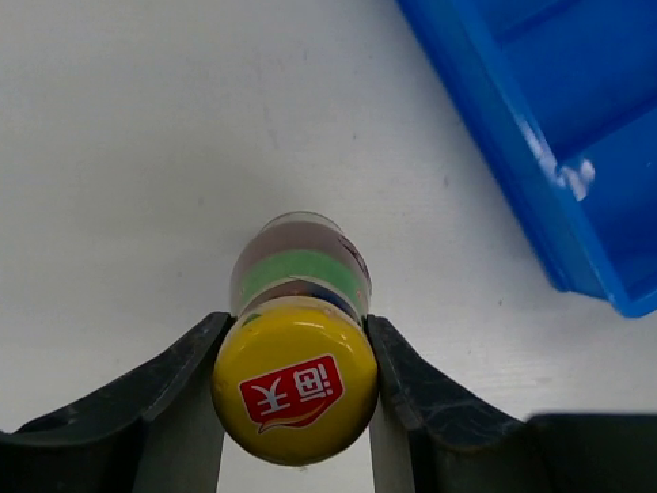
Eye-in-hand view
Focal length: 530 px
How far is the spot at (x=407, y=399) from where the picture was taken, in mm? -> That's 85 millimetres.
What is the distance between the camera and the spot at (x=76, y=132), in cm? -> Roughly 36.1 centimetres from the viewpoint.
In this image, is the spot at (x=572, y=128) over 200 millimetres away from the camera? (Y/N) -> Y
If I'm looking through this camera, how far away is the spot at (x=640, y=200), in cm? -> Roughly 36.6 centimetres from the viewpoint.
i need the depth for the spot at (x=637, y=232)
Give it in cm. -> About 36.6 centimetres from the camera.
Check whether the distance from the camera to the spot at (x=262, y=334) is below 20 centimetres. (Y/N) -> Y
